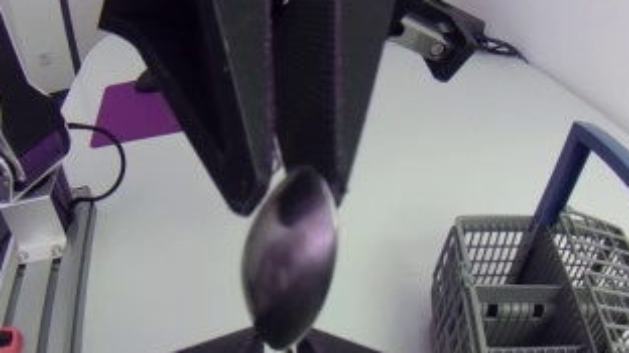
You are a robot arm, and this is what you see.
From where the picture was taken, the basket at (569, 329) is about 0.26 m away.
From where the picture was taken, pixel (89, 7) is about 2.40 m away.
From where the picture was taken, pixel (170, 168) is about 0.59 m away.
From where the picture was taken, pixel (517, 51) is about 0.98 m away.
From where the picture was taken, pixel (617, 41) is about 0.70 m away.
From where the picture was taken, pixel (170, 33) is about 0.11 m away.
